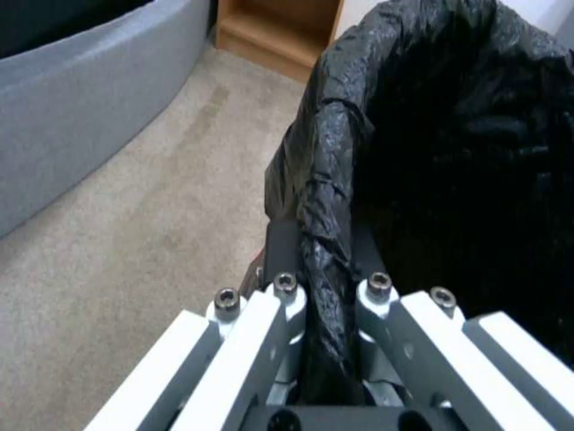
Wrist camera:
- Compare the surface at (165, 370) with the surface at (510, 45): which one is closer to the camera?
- The surface at (165, 370)
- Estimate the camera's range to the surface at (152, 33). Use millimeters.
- About 626 mm
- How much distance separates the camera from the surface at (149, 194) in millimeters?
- About 588 mm
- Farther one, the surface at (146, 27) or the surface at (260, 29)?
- The surface at (260, 29)
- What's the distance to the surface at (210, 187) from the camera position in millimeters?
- About 646 mm
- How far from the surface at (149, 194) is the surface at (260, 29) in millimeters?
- About 693 mm
